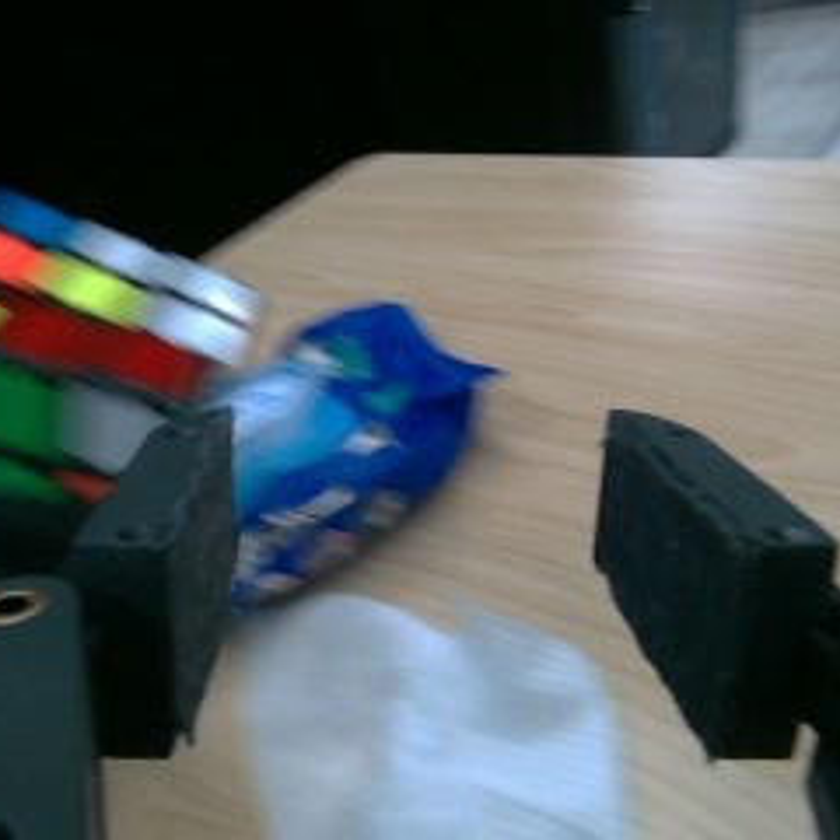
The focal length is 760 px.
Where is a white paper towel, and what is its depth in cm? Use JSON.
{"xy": [432, 733], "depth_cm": 20.4}
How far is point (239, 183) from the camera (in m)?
1.27
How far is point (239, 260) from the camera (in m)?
0.55
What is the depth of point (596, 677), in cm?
20.8
